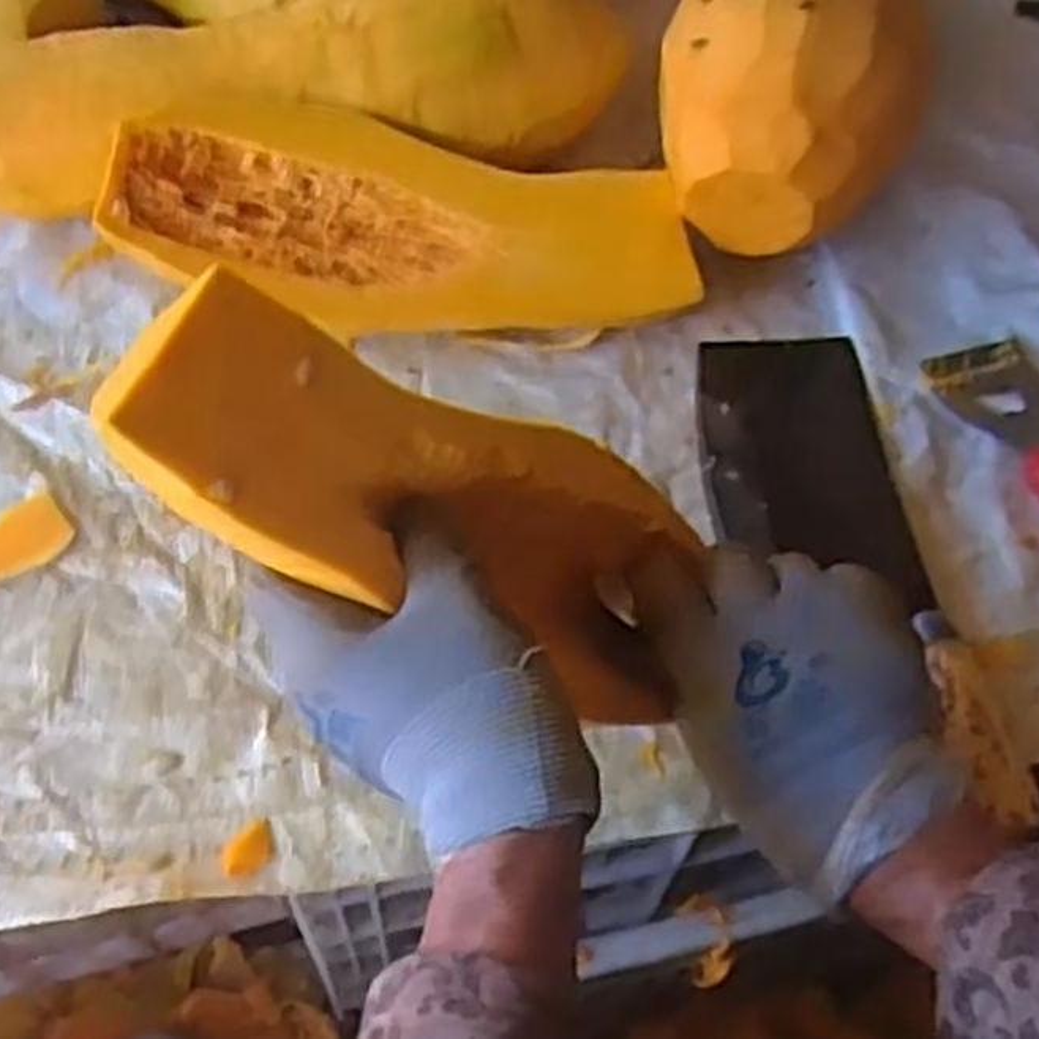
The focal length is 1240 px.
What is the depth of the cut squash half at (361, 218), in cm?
61.7
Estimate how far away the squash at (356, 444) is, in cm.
43.3
